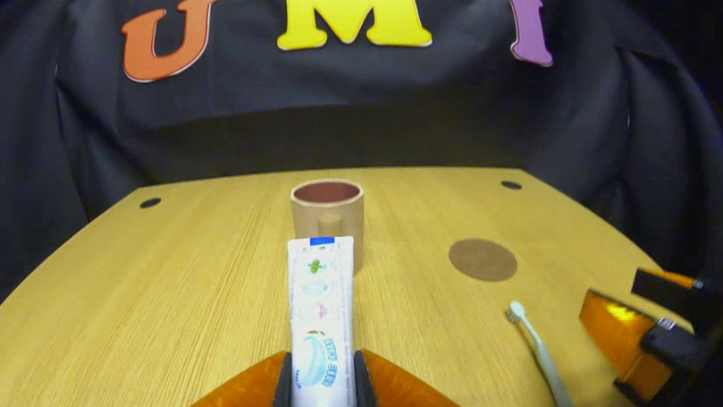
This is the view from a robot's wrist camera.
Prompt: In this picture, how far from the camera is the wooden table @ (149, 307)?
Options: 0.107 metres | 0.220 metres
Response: 0.220 metres

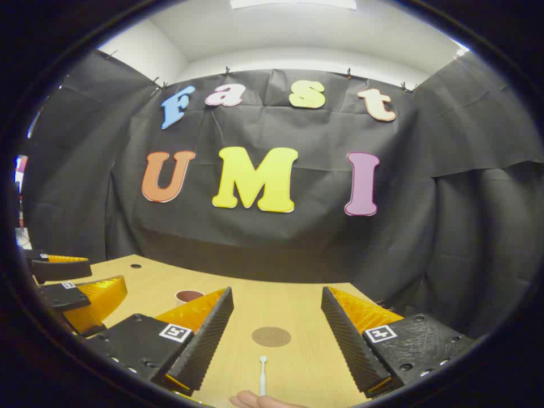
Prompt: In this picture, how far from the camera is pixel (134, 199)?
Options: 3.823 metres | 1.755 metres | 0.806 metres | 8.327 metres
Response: 0.806 metres

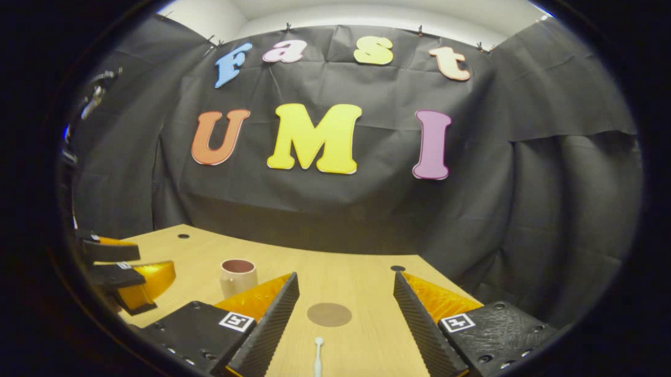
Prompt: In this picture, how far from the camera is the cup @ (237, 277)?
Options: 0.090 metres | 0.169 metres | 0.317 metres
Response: 0.317 metres

